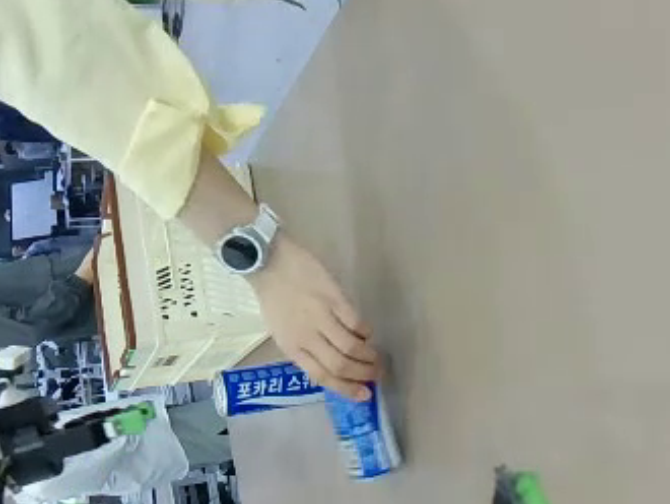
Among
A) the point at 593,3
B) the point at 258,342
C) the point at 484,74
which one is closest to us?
the point at 593,3

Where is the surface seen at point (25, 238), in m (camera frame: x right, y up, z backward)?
(-2.085, 0.111, -4.636)

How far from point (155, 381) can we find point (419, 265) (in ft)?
2.340

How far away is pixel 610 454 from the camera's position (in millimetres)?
425

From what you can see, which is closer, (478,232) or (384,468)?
(478,232)

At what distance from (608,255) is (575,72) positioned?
11.6 centimetres

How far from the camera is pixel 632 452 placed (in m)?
0.407

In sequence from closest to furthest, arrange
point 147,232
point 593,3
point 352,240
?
point 593,3 < point 352,240 < point 147,232

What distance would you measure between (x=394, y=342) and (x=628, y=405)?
296 mm

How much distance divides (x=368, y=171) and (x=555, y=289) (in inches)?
11.13

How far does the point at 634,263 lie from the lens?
403 millimetres

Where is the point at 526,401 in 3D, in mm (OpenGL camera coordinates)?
(138, -105, -502)

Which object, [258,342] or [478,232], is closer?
[478,232]

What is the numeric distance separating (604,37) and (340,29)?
380 mm

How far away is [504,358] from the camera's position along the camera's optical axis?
20.79 inches

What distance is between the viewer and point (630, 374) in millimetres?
409

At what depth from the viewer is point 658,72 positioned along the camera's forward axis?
0.373 metres

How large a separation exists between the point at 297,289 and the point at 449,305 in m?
0.143

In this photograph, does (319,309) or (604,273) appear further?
(319,309)

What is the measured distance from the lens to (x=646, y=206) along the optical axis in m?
0.391

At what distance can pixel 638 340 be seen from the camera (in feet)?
1.319

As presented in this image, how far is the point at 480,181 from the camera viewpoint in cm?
53.9

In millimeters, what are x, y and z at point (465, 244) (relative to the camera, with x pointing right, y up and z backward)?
(102, 6, -566)
